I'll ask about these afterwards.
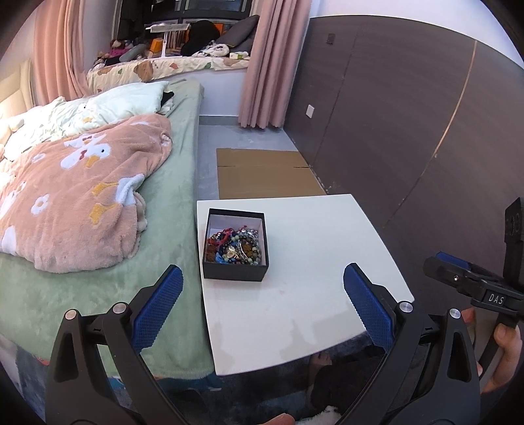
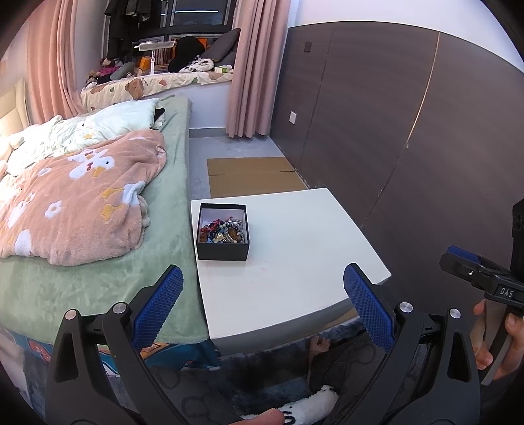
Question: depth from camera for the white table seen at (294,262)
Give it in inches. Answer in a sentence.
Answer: That's 17.4 in.

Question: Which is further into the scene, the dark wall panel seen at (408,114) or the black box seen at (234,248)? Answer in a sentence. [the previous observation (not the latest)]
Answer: That's the dark wall panel.

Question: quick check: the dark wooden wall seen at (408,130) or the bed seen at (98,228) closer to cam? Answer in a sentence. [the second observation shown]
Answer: The bed is in front.

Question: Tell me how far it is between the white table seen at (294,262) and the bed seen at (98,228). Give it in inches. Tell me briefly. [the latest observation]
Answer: Just about 17.8 in.

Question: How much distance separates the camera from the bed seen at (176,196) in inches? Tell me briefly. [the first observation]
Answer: About 18.3 in.

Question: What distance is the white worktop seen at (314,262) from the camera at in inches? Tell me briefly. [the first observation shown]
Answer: Approximately 15.7 in.

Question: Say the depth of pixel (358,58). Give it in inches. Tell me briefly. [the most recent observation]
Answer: 29.9 in, roughly.

